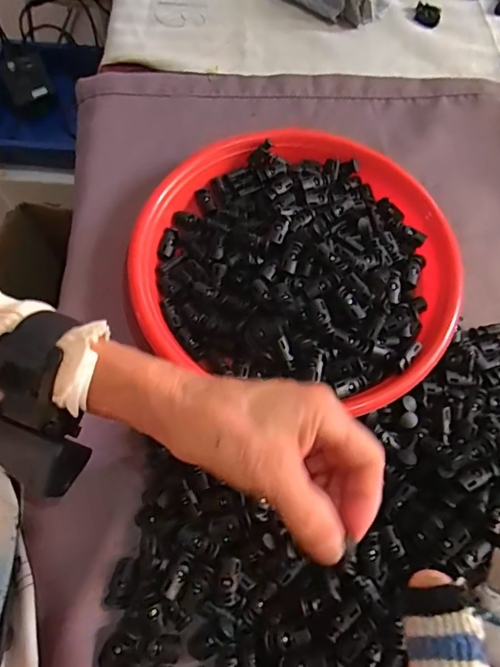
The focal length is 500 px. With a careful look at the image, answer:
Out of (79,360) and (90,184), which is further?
(90,184)

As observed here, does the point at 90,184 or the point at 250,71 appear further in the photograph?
the point at 250,71

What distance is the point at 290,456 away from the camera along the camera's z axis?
0.23 metres

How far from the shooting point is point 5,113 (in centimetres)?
85.2

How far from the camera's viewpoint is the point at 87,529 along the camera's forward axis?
0.34 metres

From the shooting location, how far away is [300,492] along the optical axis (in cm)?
23.2

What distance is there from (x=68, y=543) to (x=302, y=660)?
0.534 feet

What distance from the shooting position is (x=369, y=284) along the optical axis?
36.8 cm

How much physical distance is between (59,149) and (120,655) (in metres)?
0.74

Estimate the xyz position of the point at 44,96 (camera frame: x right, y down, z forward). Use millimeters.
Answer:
(-365, -423, 862)

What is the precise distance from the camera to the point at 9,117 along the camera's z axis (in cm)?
85.2

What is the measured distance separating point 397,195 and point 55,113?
701 mm

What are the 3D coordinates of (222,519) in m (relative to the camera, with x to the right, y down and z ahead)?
(-0.018, 0.118, 0.325)

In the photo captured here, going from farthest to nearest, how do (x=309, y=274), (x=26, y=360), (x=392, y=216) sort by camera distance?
(x=392, y=216) > (x=309, y=274) > (x=26, y=360)

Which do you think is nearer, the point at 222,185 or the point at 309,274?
the point at 309,274

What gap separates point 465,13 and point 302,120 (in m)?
0.25

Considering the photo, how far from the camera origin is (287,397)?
0.25 m

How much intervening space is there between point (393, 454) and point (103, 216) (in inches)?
12.43

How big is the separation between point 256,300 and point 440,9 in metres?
0.43

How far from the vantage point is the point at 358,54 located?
0.51 metres

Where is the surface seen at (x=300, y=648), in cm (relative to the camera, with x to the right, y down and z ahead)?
(3.0, 18.4, 30.0)

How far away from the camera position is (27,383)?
255 millimetres

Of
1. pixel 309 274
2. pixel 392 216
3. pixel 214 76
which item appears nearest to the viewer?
pixel 309 274
